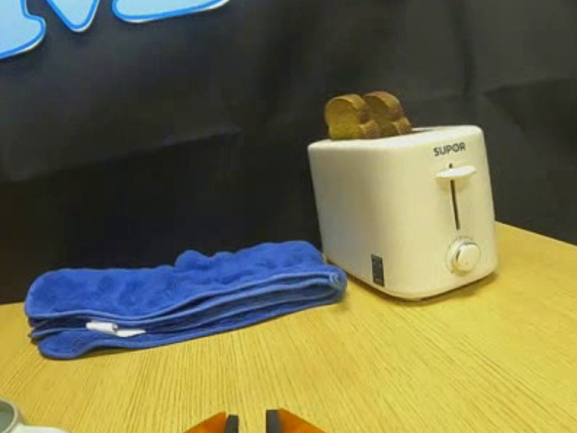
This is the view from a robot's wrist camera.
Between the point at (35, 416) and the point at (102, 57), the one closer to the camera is the point at (35, 416).
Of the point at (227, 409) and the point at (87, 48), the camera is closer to the point at (227, 409).
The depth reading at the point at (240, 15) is 57.6 centimetres.
